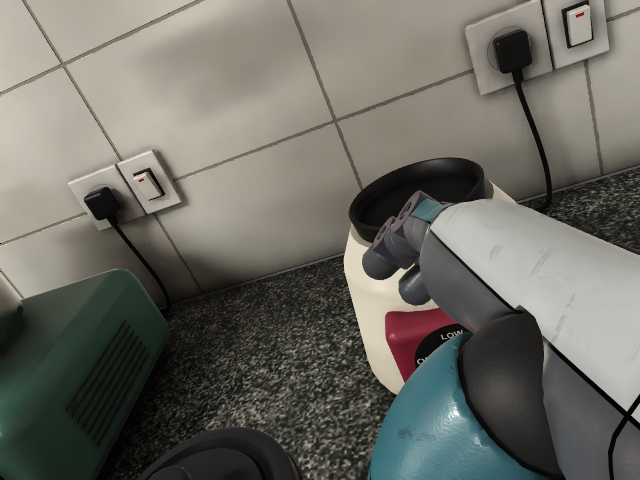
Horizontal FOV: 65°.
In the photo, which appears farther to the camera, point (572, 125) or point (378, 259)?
point (572, 125)

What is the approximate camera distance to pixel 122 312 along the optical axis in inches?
24.21

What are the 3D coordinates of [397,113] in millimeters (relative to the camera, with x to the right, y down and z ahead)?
(98, -160, 640)

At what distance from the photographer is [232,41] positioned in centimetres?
61.3

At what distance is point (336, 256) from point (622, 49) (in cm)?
44.1

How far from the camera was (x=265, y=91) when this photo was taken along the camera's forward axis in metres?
0.640

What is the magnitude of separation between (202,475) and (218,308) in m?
0.454

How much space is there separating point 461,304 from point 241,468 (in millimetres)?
230

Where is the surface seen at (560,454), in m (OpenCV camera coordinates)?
(0.038, 0.034, 0.080)

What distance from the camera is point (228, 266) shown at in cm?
78.0

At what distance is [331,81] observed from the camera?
2.058 feet

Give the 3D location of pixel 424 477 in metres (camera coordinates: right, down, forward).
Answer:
(0.020, 0.044, 0.094)

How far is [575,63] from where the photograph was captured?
593 mm

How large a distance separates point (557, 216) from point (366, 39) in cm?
31.7

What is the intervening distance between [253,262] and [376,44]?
35.9 cm

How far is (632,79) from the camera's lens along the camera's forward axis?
23.47 inches

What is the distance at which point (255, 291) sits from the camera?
755mm

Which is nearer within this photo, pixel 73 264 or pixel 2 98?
pixel 2 98

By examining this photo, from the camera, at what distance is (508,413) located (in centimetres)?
8.7

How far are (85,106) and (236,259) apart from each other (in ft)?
0.967

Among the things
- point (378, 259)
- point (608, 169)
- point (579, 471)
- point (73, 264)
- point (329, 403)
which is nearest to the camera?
point (579, 471)

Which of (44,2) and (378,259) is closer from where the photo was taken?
(378,259)

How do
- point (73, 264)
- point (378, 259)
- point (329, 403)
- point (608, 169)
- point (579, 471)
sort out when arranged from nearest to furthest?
point (579, 471) → point (378, 259) → point (329, 403) → point (608, 169) → point (73, 264)
